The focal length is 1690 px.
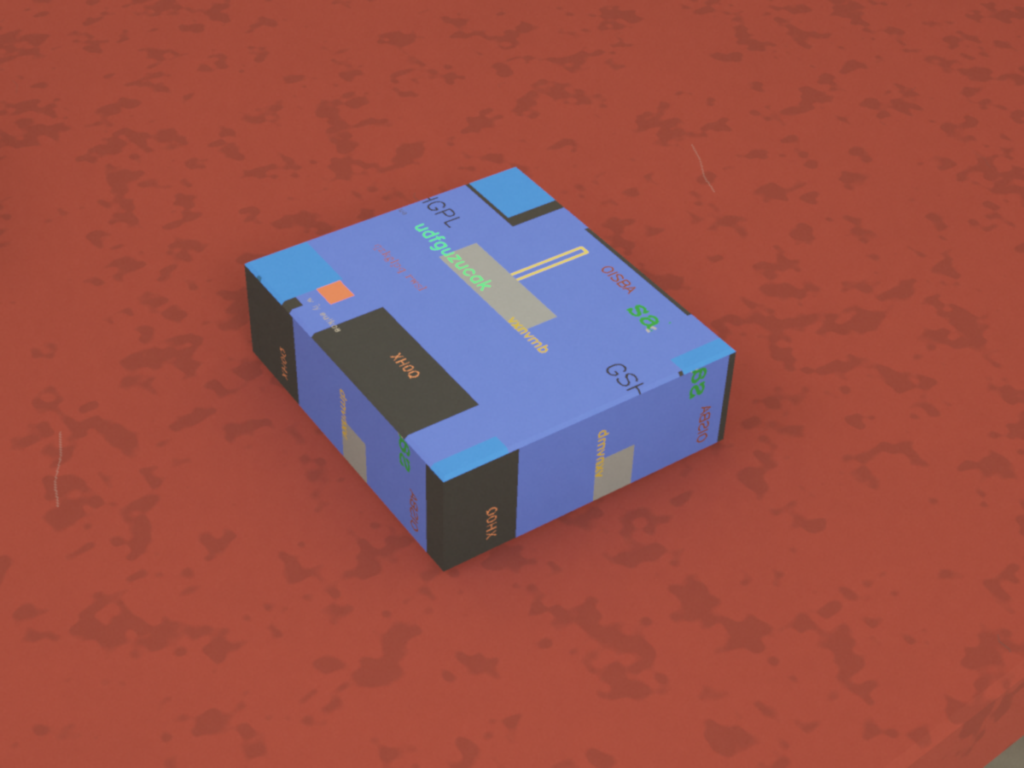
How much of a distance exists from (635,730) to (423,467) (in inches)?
2.60

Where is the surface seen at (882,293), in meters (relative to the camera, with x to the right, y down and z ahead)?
(0.093, -0.023, 0.425)

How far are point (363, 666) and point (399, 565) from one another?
1.08 inches

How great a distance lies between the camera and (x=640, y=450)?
0.364m

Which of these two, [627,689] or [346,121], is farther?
[346,121]

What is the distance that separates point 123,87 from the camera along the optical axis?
0.490m

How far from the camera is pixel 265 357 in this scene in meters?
0.394

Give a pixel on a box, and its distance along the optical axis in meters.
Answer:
[486, 361], 0.358 meters

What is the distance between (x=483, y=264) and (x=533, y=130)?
0.105m

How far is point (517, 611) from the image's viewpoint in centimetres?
34.1

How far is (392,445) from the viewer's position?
347 millimetres

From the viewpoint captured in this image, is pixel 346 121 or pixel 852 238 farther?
pixel 346 121

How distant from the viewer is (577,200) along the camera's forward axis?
45.2cm

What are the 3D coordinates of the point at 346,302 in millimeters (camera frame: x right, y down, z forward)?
(-36, -18, 372)

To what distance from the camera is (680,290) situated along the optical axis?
42.3cm

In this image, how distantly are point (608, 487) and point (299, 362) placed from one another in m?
0.074

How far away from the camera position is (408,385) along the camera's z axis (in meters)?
0.352

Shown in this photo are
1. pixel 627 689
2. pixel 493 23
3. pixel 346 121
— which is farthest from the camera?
pixel 493 23
